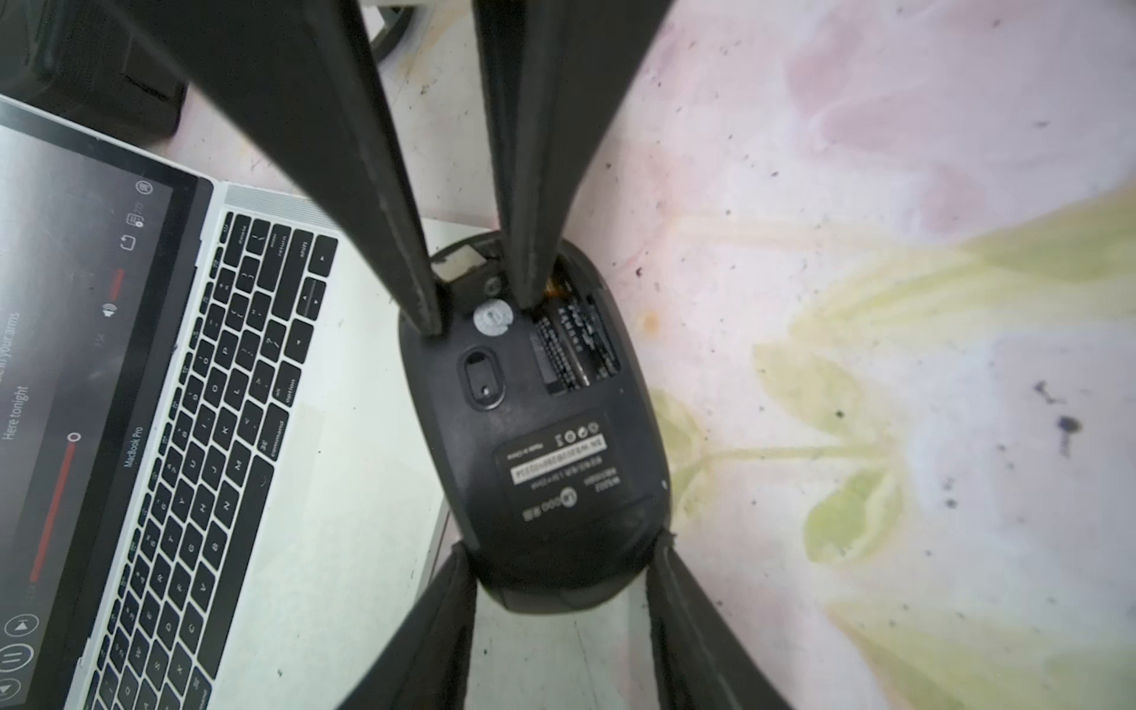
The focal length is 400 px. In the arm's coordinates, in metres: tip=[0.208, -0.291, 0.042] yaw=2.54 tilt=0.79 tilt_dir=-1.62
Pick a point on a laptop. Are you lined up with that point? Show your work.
Laptop: pixel (222, 491)
Spot straight below the gripper: (561, 570)
Gap right in the picture ≈ -0.189 m
Gap up in the picture ≈ 0.003 m
Picture right, in the arm's axes = (cos(yaw), sin(yaw)) = (cos(2.54), sin(2.54)) = (-0.824, 0.566)
Picture up, in the arm's axes = (-sin(yaw), cos(yaw)) = (-0.566, -0.824)
Move = gap right * picture right + gap up * picture up = -0.189 * (-0.824, 0.566) + 0.003 * (-0.566, -0.824) = (0.154, -0.109) m
Target = tip + move = (0.208, -0.291) + (0.154, -0.109) = (0.362, -0.400) m
Length of the move = sqrt(0.154^2 + (-0.109)^2) = 0.189 m
Lined up (within 0.02 m)? 0.189 >= 0.02, so no
